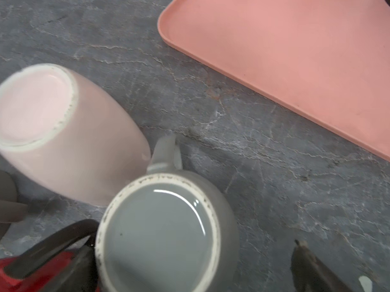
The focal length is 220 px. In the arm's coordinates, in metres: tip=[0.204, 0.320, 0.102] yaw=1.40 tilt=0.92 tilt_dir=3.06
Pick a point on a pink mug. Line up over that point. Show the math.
Pink mug: pixel (65, 140)
Where the gripper would land: (192, 261)
Error right in the picture ≈ -0.067 m
Error up in the picture ≈ 0.054 m
Picture right, in the arm's axes = (cos(yaw), sin(yaw)) = (cos(1.40), sin(1.40)) = (0.170, 0.985)
Picture up, in the arm's axes = (-sin(yaw), cos(yaw)) = (-0.985, 0.170)
Move = error right * picture right + error up * picture up = -0.067 * (0.170, 0.985) + 0.054 * (-0.985, 0.170) = (-0.065, -0.057) m
Goal = tip + move = (0.204, 0.320) + (-0.065, -0.057) = (0.139, 0.263) m
Distance to move = sqrt((-0.065)^2 + (-0.057)^2) = 0.086 m
Already lined up (within 0.02 m)? 0.086 >= 0.02, so no
